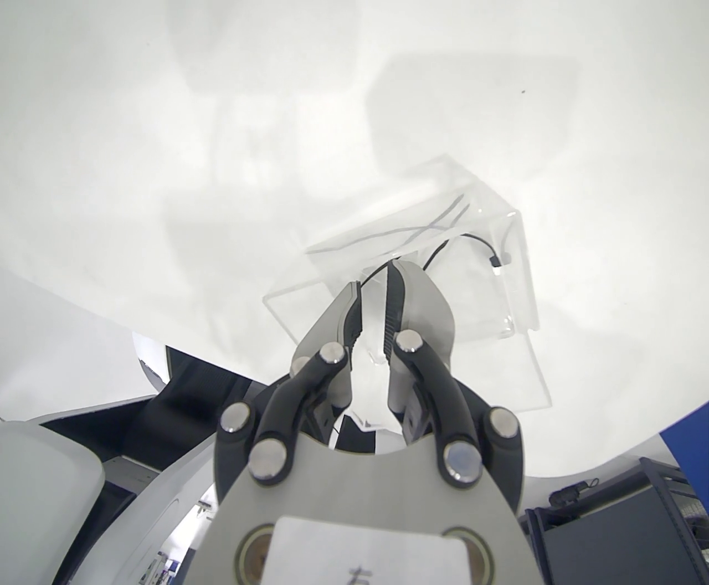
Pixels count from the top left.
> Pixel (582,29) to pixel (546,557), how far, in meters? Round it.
2.34 meters
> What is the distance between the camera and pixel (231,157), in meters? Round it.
0.11 meters
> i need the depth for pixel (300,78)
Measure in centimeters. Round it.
9 centimeters
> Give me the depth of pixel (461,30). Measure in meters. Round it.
0.08 meters
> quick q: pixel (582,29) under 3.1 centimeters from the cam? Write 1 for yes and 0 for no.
0
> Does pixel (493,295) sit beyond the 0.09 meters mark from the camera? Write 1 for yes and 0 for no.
1
